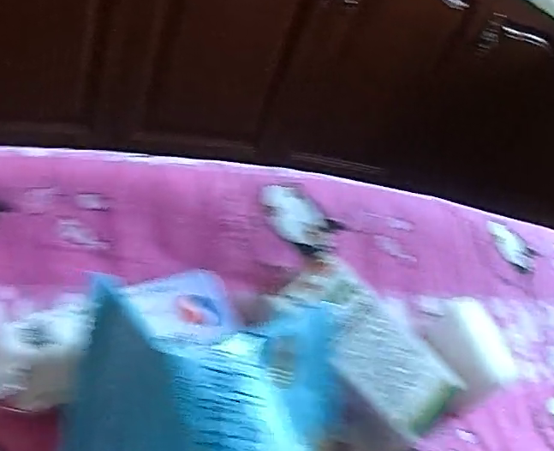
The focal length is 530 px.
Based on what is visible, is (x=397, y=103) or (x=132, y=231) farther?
(x=397, y=103)

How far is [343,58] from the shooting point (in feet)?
3.92

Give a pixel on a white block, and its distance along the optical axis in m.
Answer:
(473, 340), 0.287 m

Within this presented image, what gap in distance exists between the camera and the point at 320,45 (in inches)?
45.66

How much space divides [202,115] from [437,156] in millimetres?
689

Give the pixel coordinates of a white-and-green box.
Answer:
(396, 362)

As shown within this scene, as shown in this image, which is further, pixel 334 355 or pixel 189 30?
pixel 189 30

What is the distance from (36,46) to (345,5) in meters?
0.65

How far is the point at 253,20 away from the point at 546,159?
95.8 centimetres

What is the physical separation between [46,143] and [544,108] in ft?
4.49

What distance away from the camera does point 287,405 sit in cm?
21.6

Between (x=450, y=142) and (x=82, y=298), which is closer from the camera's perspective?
(x=82, y=298)

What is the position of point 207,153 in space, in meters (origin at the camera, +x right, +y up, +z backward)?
(-0.163, 0.176, -1.276)

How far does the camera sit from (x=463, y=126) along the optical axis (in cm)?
142.1

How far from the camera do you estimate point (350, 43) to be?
3.847 ft

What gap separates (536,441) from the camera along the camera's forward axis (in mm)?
306

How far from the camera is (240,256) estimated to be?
29.4 centimetres

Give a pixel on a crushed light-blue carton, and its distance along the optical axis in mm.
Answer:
(191, 396), 182 mm

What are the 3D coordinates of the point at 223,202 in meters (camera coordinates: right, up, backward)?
(-0.030, 0.013, -0.296)

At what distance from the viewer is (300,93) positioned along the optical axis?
4.051ft
